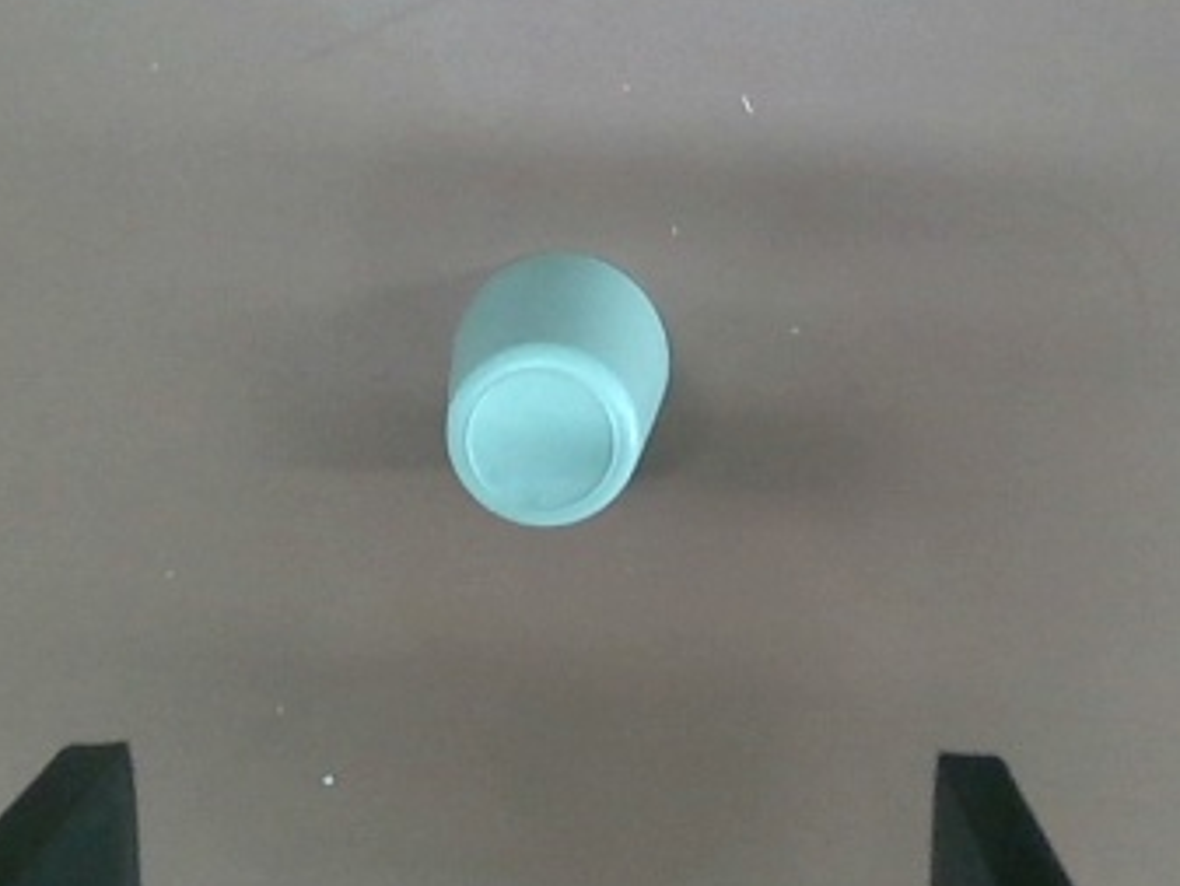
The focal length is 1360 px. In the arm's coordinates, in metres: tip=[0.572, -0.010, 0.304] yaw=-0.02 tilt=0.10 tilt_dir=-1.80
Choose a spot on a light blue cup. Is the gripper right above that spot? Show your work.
Light blue cup: pixel (565, 341)
Spot straight below the gripper: (613, 298)
Error right in the picture: about -0.012 m
Error up in the picture: about -0.003 m
Picture right, in the arm's axes = (cos(yaw), sin(yaw)) = (cos(-0.02), sin(-0.02)) = (1.000, -0.020)
Picture up, in the arm's axes = (-sin(yaw), cos(yaw)) = (0.020, 1.000)
Move = error right * picture right + error up * picture up = -0.012 * (1.000, -0.020) + (-0.003) * (0.020, 1.000) = (-0.012, -0.003) m
Goal = tip + move = (0.572, -0.010) + (-0.012, -0.003) = (0.560, -0.013) m
Length of the move = sqrt((-0.012)^2 + (-0.003)^2) = 0.012 m
Lined up (within 0.02 m)? 0.012 < 0.02, so yes
